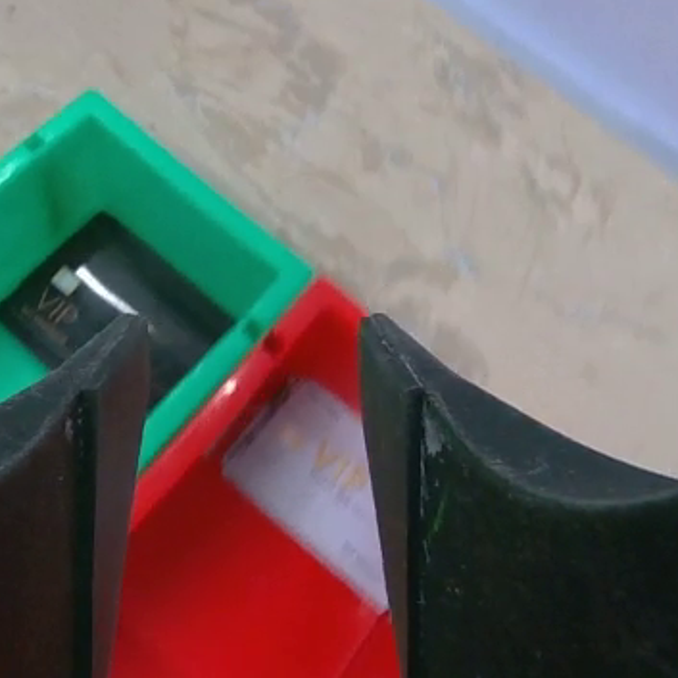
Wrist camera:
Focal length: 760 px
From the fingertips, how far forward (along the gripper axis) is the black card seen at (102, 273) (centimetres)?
12.8 cm.
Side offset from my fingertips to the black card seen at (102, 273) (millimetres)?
Left: 70 mm.
